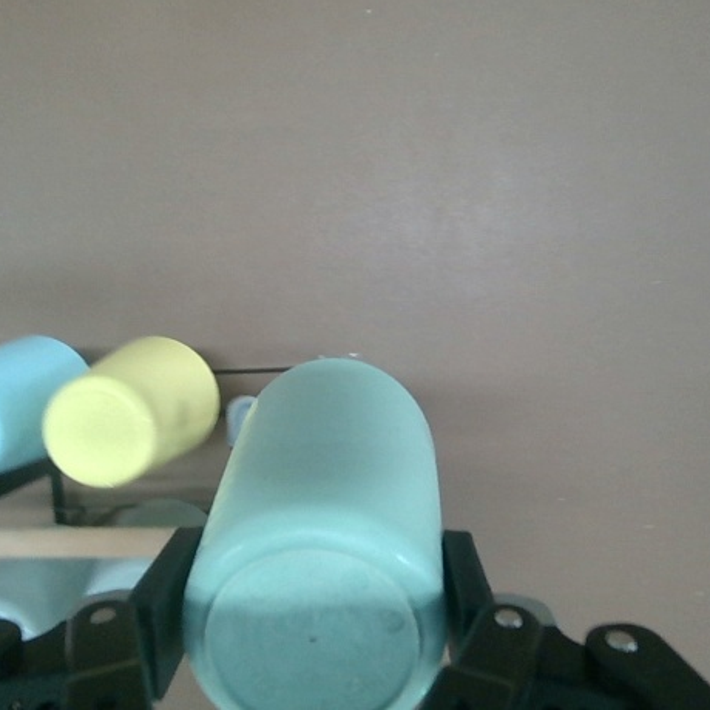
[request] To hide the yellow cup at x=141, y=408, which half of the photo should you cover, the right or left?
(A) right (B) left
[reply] (B) left
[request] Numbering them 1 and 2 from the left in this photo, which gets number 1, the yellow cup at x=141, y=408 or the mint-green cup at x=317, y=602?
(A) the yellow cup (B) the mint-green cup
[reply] (A) the yellow cup
